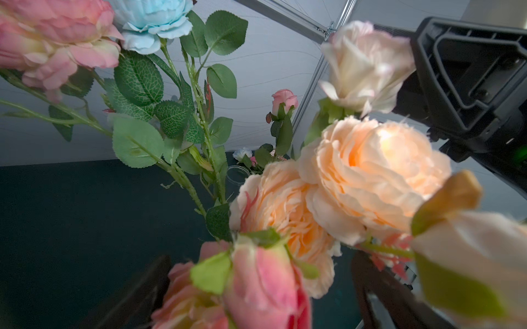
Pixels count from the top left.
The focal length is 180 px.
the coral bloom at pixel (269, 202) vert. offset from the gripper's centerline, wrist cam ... Up by 2 cm.
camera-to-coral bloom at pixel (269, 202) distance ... 11 cm.
